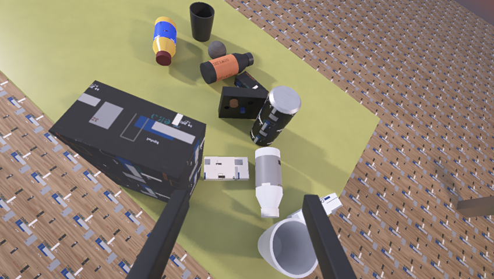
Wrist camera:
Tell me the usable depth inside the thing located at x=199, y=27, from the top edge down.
approx. 2.4 in
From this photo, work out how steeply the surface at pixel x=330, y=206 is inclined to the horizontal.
approx. 0 deg
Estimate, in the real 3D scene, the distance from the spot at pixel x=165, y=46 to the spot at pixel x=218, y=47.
approx. 4.4 in
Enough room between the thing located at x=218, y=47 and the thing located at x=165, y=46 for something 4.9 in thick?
no
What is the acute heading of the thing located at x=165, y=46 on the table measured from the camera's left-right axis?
approx. 84 deg
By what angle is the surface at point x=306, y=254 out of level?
approx. 85 deg
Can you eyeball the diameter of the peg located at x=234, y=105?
approx. 0.6 in
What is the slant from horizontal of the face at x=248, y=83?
approx. 1 deg
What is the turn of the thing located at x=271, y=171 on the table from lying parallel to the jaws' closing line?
approx. 88 deg
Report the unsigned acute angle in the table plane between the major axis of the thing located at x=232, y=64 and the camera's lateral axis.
approx. 35 deg
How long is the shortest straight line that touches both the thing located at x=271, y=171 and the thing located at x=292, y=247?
approx. 0.6 in
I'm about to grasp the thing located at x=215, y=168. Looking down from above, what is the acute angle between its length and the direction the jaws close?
approx. 6 deg
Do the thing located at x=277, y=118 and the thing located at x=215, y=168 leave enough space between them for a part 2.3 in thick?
no
